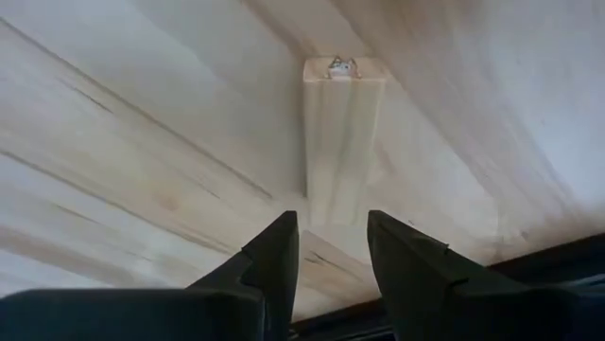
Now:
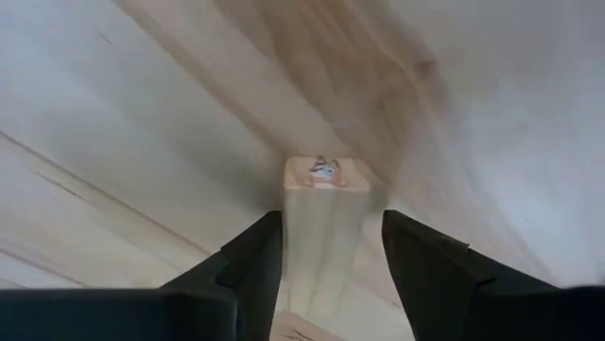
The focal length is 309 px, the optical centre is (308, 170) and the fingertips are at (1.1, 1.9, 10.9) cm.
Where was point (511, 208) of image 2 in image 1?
[525, 110]
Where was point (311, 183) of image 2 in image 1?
[329, 76]
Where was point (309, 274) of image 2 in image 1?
[328, 176]
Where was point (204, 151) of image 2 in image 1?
[228, 57]
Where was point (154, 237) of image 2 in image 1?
[182, 154]
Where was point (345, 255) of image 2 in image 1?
[362, 154]
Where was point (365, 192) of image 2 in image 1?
[381, 83]
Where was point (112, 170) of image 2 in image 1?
[140, 82]
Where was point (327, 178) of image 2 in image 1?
[344, 72]
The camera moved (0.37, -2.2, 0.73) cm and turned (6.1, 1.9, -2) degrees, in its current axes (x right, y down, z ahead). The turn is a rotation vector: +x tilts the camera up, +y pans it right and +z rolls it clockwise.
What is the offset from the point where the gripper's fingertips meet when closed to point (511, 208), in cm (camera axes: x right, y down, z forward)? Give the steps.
Same point in image 1: (525, 110)
Lens distortion: small
Corrected for the turn = (525, 110) rotated by (-6.1, -1.9, 2) degrees = (509, 152)
Parallax in y = 152 - 208 = -56 px
Pixels from centre = 152 - 170 = -18 px
Depth = (focal length * move down - pixels from centre * move ahead) / parallax = (309 * (-2.2) - (-18) * 0.73) / (-56) = (-679.8 - (-13.14)) / (-56) = -666.66 / (-56) = 11.9 cm
Right of the camera = (x - centre x) * depth / focal length = (511 - 308) * 11.9 / 309 = 7.8 cm
Down from the camera = (y - centre y) * depth / focal length = (208 - 170) * 11.9 / 309 = 1.5 cm
Offset = (right, down, depth) - fingertips = (7.8, 1.5, 11.9) - (1.1, 1.9, 10.9) = (6.7, -0.4, 1.0) cm
Between the fingers? no
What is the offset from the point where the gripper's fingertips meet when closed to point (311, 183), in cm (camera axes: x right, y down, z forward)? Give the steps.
Same point in image 1: (329, 76)
Lens distortion: small
Corrected for the turn = (329, 76) rotated by (-6.1, -1.9, 2) degrees = (321, 112)
Parallax in y = 112 - 183 = -71 px
Pixels from centre = 112 - 170 = -58 px
Depth = (focal length * move down - pixels from centre * move ahead) / parallax = (309 * (-2.2) - (-58) * 0.73) / (-71) = (-679.8 - (-42.34)) / (-71) = -637.46 / (-71) = 9.0 cm
Right of the camera = (x - centre x) * depth / focal length = (311 - 308) * 9.0 / 309 = 0.1 cm
Down from the camera = (y - centre y) * depth / focal length = (183 - 170) * 9.0 / 309 = 0.4 cm
Offset = (right, down, depth) - fingertips = (0.1, 0.4, 9.0) - (1.1, 1.9, 10.9) = (-1.0, -1.5, -1.9) cm
Between the fingers? no
